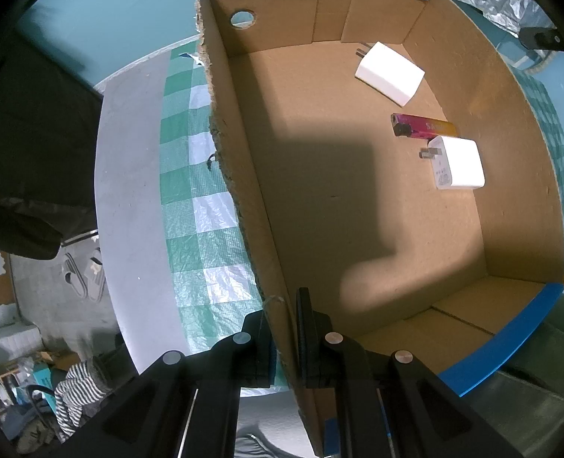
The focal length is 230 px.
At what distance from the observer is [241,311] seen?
6.93 inches

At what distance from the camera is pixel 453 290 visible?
17.4 cm

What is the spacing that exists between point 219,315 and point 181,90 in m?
0.221

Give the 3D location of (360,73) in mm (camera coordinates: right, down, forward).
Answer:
(74, -149, 172)

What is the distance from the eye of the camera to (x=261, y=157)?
0.180m

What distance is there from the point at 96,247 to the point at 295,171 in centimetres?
118.2

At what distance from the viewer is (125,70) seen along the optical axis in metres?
0.189

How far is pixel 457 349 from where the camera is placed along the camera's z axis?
0.318 feet

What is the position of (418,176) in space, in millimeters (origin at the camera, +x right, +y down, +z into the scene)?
(126, -49, 180)

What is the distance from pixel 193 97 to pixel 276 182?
12.3 centimetres

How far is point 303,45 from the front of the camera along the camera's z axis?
187 mm

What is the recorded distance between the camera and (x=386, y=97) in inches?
7.21

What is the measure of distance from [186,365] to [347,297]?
0.141 meters

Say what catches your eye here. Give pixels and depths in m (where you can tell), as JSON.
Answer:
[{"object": "cardboard box", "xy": [517, 140]}, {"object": "pink lighter", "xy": [422, 126], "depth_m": 0.171}, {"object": "green checked tablecloth", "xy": [197, 222], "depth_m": 0.180}]

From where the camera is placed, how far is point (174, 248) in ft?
0.586
